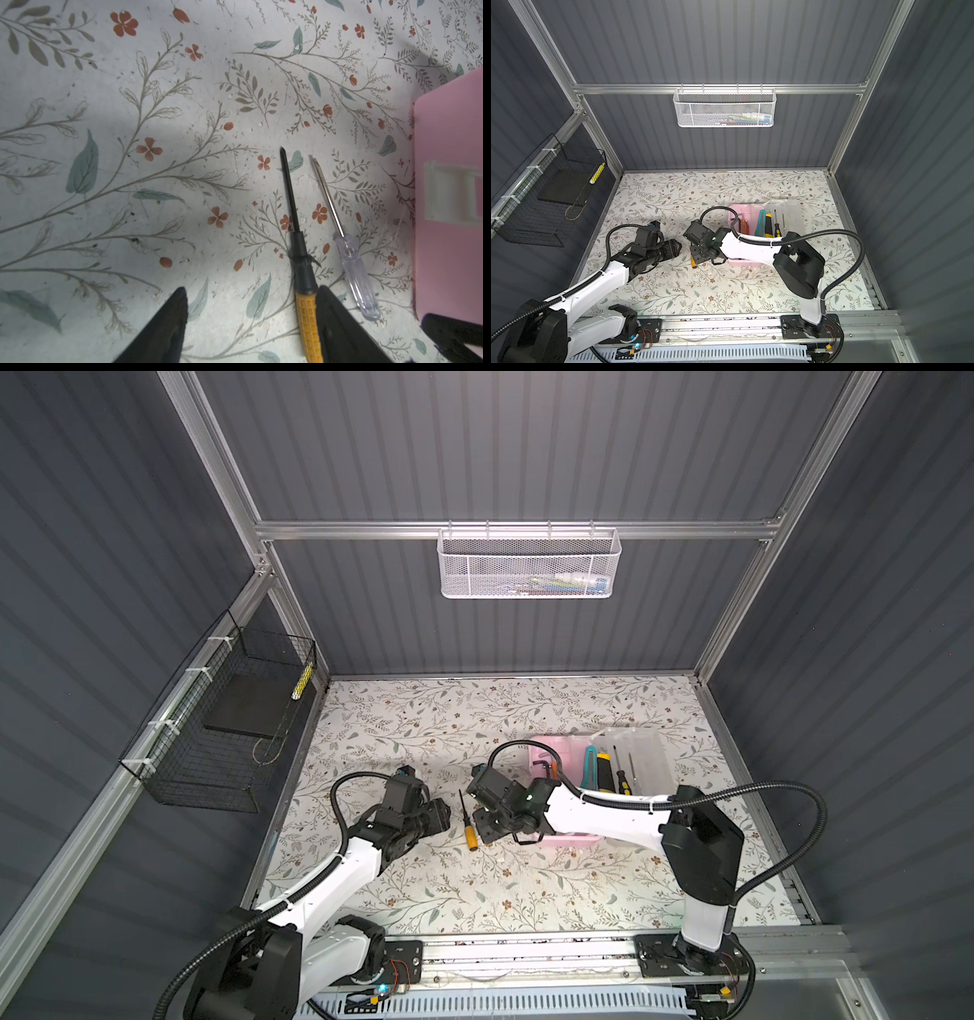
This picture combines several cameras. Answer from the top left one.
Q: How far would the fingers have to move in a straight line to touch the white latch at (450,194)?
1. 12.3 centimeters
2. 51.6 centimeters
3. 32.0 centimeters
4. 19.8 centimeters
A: 4
